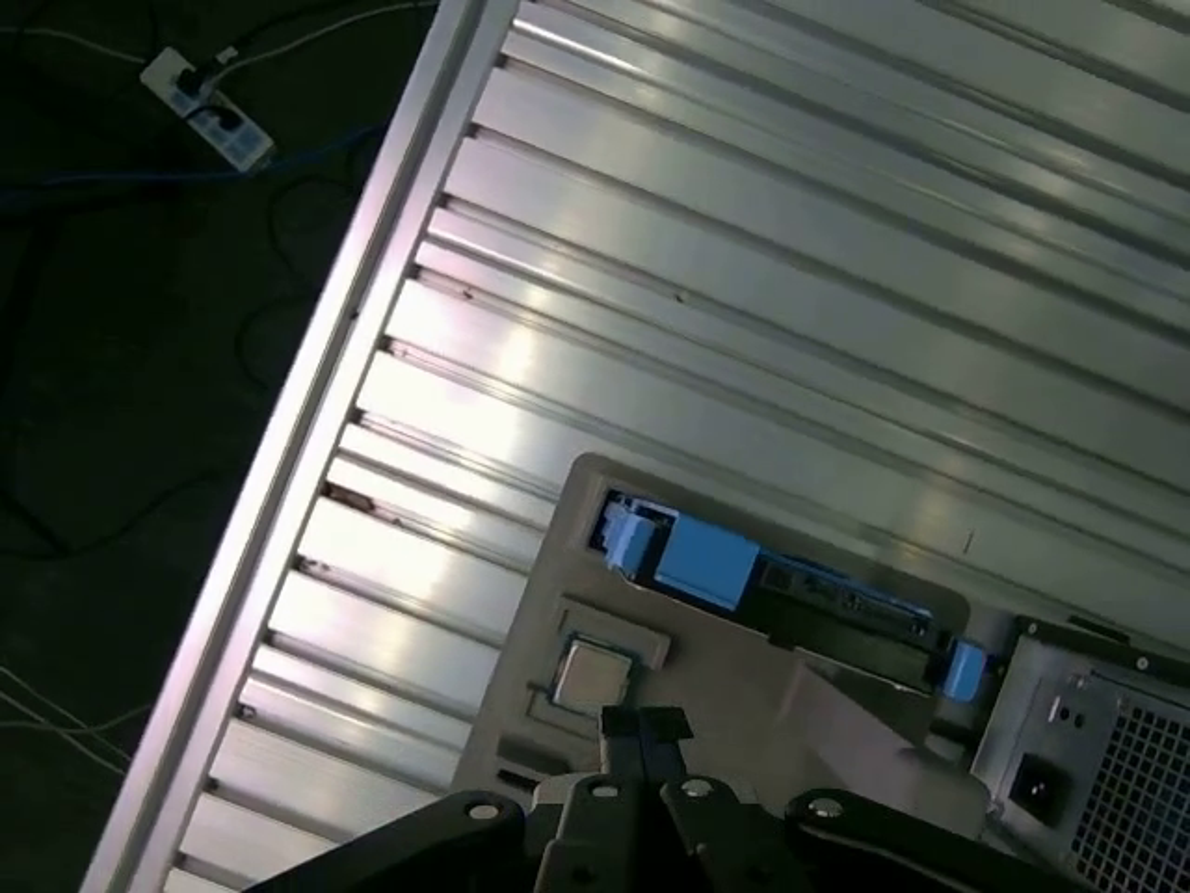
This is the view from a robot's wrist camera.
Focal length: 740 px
With depth measured from the camera, does `depth(the small square silver chip seen at <594, 678>) > depth(the disk)` hold? Yes
Would the lens need a longer focus distance for the disk than for the small square silver chip seen at <594, 678>? No
